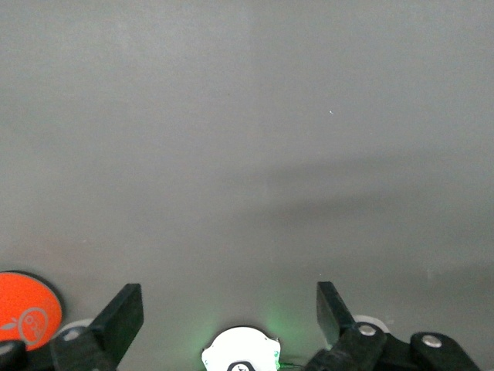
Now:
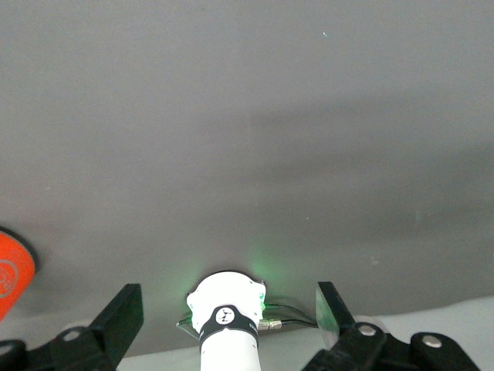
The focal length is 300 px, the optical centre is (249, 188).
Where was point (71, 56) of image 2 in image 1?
[118, 130]
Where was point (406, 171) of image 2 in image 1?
[413, 230]
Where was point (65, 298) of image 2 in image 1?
hidden
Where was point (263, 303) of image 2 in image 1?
[278, 362]
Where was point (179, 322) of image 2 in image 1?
out of view
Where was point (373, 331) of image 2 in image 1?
on the gripper
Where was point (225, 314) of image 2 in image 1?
[240, 370]
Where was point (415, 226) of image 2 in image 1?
[428, 285]
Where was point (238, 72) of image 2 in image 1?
[256, 142]
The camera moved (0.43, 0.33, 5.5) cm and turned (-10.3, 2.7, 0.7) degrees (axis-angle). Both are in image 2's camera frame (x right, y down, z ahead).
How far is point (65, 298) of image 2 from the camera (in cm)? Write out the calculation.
In image 1: hidden, so can't triangulate
Depth ≈ 66.9 cm
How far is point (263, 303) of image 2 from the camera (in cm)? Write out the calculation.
In image 1: (278, 362)
Lens distortion: small
Without the rotation = (278, 362) rotated by (10.3, -2.7, -0.7) degrees = (264, 295)
Parallax in y = 295 − 303 = -8 px, too small to triangulate
Depth ≈ 73.0 cm
